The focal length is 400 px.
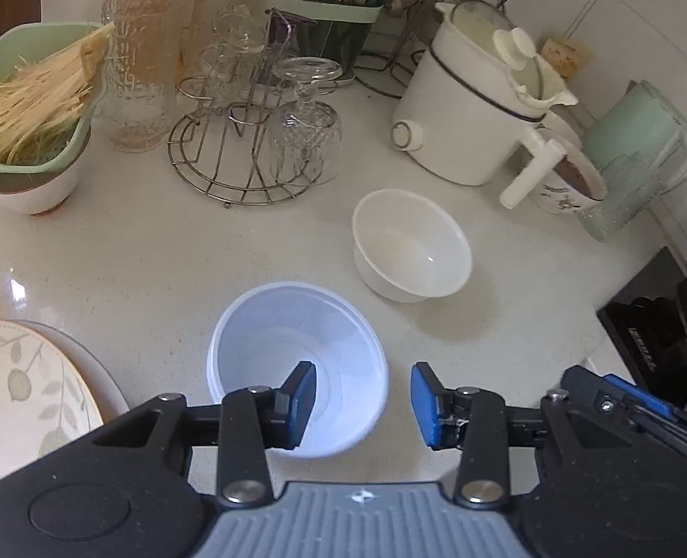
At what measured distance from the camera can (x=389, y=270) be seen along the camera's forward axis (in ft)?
1.260

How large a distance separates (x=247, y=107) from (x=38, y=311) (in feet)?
1.014

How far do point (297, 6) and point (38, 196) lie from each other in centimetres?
33.2

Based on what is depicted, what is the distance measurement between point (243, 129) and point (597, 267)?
0.527 meters

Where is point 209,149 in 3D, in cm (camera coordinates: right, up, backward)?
(-14.1, 13.4, -39.1)

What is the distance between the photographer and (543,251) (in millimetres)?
490

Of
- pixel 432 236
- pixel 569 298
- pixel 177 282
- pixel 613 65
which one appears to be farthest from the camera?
pixel 613 65

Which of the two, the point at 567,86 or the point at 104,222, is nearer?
the point at 104,222

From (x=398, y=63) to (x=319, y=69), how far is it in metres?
0.393

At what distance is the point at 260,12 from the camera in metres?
0.360

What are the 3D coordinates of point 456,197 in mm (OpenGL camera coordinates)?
(141, 102, -484)

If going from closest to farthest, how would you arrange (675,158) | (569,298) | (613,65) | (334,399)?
(334,399) → (569,298) → (675,158) → (613,65)

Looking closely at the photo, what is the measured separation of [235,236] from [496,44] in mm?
356

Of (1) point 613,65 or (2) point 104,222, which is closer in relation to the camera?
(2) point 104,222

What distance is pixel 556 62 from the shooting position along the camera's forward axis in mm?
772

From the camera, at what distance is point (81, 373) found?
20.3 centimetres

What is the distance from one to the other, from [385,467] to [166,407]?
234mm

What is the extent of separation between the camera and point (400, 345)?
1.129 feet

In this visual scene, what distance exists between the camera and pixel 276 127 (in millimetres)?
330

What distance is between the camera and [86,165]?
333 mm

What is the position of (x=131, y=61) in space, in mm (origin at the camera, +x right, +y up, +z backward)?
(-205, 206, -306)

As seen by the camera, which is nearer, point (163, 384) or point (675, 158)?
point (163, 384)

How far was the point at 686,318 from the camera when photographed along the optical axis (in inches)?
18.59
